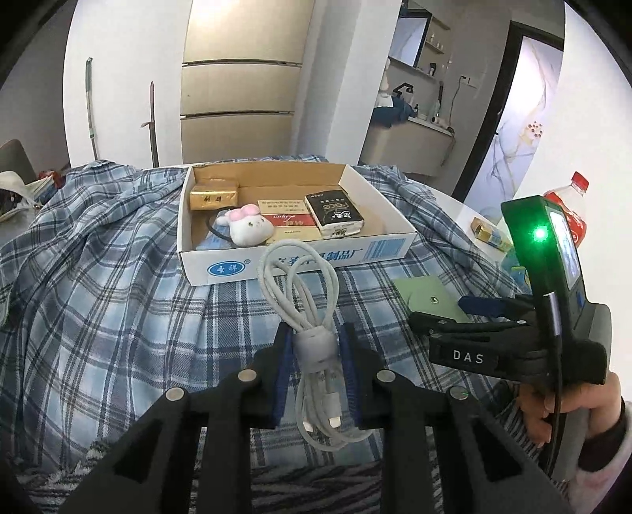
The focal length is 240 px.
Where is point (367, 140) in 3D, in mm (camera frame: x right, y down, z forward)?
(329, -814, 1389)

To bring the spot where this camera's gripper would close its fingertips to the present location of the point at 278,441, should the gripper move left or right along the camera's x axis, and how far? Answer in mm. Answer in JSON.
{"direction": "left", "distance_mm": 23}

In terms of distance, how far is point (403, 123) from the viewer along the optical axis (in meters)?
1.24

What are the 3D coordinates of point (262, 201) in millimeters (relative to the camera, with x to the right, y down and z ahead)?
(-61, -75, 268)

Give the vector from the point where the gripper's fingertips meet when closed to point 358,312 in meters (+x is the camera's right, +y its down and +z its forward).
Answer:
(0.038, 0.006, 0.079)

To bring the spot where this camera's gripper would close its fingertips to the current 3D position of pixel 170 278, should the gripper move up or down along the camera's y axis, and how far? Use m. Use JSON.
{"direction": "up", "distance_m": 0.024}

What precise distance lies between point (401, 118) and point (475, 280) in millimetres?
1336

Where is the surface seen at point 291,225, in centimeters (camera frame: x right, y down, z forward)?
(-2.5, -4.1, 24.1)

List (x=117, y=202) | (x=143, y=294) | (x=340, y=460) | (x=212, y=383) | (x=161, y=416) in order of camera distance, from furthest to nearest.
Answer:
(x=117, y=202) > (x=143, y=294) > (x=212, y=383) > (x=340, y=460) > (x=161, y=416)

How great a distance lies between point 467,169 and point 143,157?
2.42 metres

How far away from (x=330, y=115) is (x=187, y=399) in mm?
1418

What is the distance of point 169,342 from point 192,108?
1044mm

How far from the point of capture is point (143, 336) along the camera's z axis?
0.470 feet

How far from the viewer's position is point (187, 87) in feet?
2.26

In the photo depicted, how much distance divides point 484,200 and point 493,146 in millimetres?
463

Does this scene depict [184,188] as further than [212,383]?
Yes

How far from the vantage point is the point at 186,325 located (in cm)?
16.2

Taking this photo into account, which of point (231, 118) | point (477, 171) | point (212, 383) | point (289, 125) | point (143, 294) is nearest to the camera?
point (212, 383)

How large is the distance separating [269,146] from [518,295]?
1.15m

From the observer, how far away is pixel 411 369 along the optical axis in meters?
0.18

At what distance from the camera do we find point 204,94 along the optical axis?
74.9cm

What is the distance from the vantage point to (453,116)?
1.54 m

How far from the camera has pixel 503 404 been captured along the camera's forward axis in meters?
0.15

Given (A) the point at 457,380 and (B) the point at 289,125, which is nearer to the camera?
(A) the point at 457,380

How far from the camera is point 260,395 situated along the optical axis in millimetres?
70

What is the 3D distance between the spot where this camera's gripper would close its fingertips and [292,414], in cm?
6.3

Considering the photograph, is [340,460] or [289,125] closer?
[340,460]
